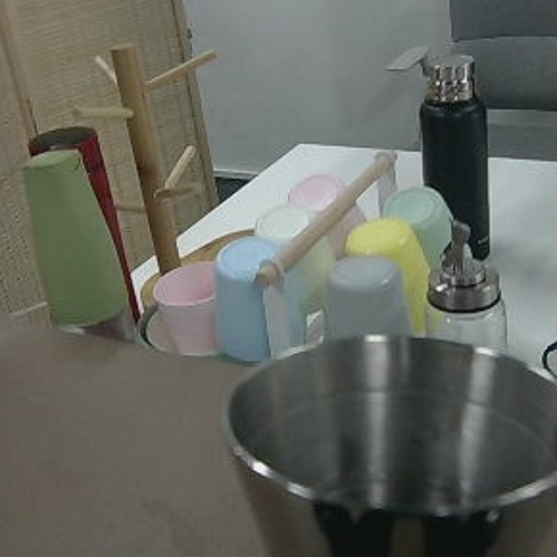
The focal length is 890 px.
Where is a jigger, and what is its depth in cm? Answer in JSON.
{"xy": [433, 552], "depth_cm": 21.0}
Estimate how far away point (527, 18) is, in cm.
223.5
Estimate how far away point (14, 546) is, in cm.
53.2
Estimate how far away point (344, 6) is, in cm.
260.1
